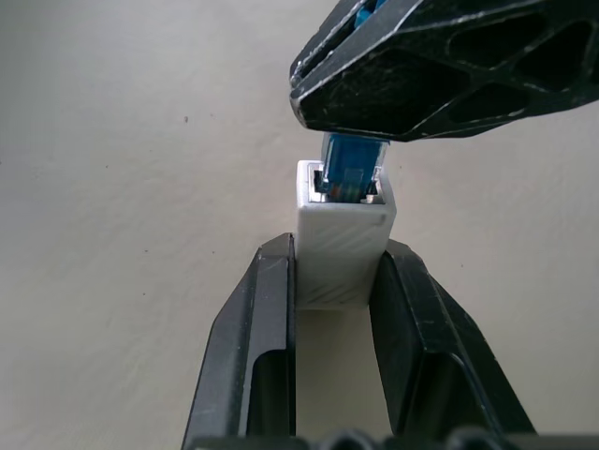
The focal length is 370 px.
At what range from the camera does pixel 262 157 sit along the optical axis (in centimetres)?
11.6

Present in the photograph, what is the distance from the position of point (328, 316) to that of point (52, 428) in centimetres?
6.7

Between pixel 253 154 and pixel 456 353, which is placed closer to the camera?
pixel 456 353

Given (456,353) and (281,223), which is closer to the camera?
(456,353)

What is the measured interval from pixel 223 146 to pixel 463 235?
0.083 meters

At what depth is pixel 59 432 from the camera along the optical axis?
79 mm

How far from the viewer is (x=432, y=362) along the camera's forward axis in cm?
6.1

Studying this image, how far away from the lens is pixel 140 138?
11.1 centimetres

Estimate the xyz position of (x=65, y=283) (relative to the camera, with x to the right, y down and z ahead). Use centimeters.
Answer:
(-5.9, 1.4, 9.1)

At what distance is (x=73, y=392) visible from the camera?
0.272 feet

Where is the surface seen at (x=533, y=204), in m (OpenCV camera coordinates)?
(0.087, -0.008, 0.134)

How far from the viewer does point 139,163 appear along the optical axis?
0.108 m

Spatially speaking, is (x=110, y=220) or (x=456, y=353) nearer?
(x=456, y=353)

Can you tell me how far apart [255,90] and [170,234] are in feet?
0.194

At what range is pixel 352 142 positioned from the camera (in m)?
0.070

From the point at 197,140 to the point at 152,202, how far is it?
2.5 centimetres

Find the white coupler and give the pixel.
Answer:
(343, 234)

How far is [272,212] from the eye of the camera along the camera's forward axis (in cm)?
10.9
